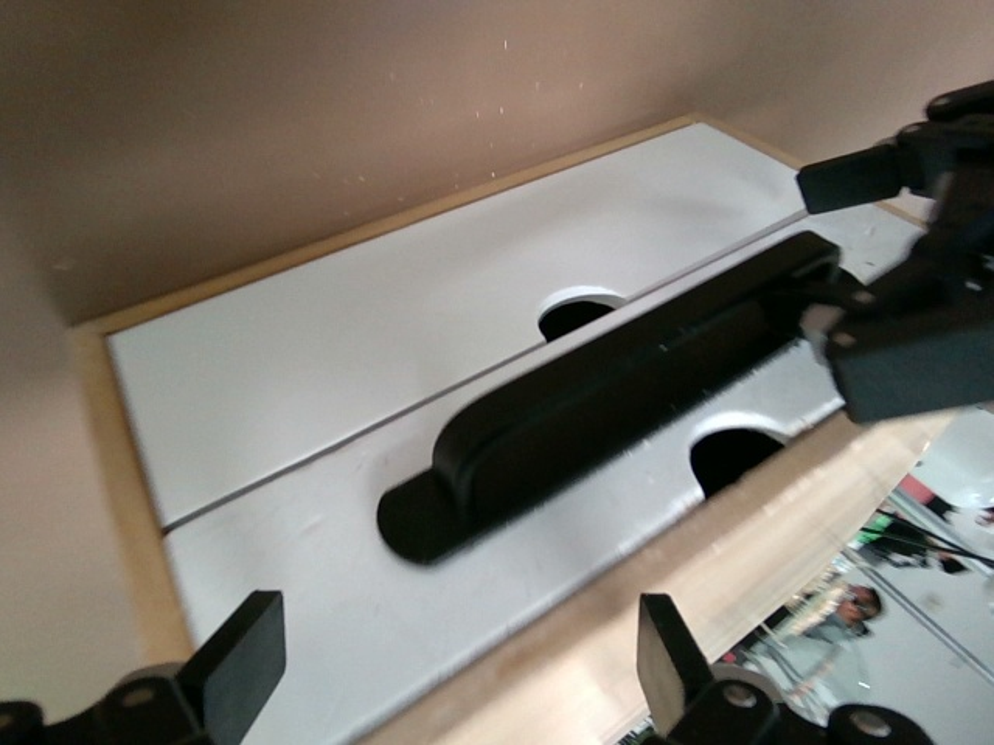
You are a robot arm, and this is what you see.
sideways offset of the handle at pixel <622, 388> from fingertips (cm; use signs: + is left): -5.1
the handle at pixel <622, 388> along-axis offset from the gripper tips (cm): 4.3
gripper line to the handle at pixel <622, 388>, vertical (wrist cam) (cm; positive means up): +5.5
